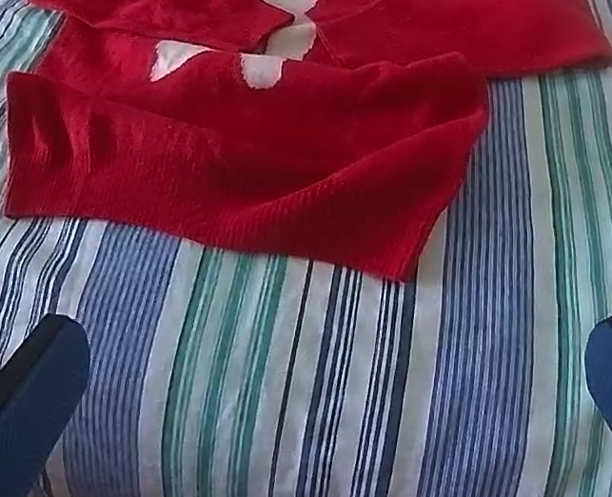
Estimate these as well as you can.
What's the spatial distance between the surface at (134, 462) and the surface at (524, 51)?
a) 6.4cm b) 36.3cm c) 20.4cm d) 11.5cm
b
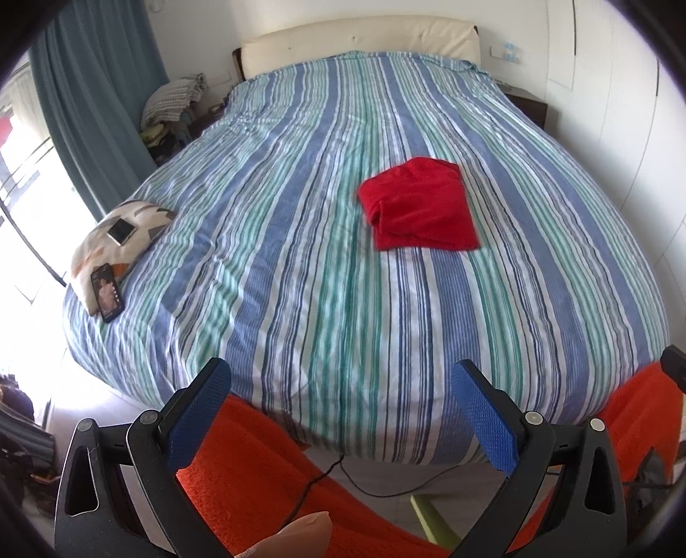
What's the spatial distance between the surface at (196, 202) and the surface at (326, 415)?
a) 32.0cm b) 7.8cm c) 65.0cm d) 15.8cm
c
